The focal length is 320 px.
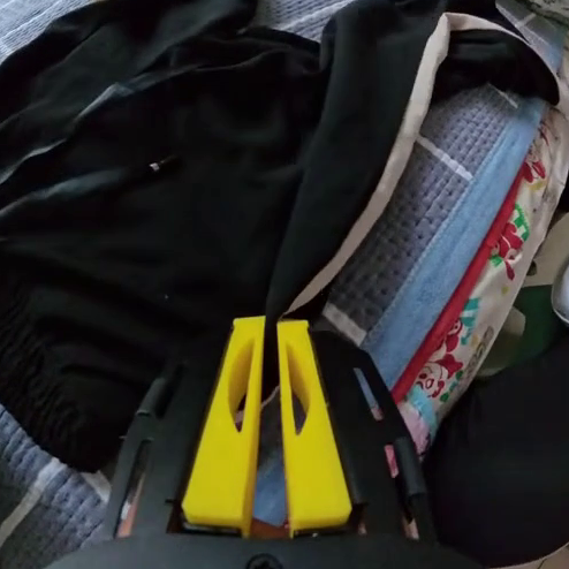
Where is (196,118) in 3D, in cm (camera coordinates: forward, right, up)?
(23.9, -6.9, 13.5)

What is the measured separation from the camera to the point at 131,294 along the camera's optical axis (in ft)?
0.658

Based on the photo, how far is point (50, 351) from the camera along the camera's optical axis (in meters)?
0.179

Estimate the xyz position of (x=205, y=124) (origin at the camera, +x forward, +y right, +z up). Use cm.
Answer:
(23.9, -6.1, 12.8)

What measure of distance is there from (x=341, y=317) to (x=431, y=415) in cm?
11.7

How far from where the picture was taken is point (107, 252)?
20.6 cm

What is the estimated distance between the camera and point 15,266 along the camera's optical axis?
0.189 m

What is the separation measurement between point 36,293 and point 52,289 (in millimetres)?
14

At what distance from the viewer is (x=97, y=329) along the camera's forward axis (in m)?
0.190

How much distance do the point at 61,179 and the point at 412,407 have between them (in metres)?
0.329

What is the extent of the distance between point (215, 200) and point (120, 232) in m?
0.072

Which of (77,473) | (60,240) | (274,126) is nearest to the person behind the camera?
(77,473)

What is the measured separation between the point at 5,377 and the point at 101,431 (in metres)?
0.080

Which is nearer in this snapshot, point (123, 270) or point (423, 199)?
point (123, 270)

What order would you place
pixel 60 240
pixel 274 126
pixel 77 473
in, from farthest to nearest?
pixel 274 126, pixel 60 240, pixel 77 473

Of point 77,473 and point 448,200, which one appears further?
point 448,200

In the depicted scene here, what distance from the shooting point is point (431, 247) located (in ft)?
0.846

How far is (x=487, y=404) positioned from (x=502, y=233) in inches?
6.53

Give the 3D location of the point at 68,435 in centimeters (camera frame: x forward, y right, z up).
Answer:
(16.1, -13.6, -9.2)

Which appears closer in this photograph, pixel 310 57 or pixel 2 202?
pixel 2 202

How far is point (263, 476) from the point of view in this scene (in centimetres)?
18.9

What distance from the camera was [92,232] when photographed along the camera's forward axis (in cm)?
20.8

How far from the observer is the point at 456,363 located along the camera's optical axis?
0.255 meters
